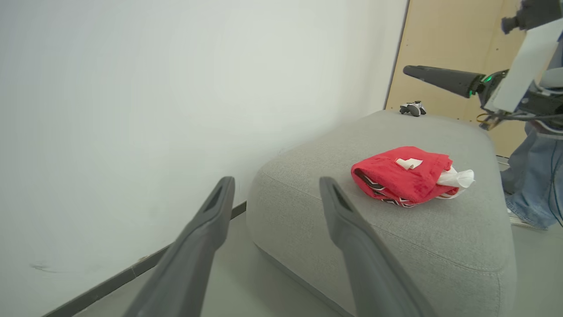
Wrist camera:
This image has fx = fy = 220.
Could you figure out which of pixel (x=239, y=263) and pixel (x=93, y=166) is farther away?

pixel (x=239, y=263)

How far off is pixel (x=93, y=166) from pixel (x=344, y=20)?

approximately 120.4 cm

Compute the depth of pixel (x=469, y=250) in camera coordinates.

approximately 33.3 cm

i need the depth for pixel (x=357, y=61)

approximately 130.3 cm

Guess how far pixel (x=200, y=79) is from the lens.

approximately 61.7 cm

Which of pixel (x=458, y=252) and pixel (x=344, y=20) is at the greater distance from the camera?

pixel (x=344, y=20)

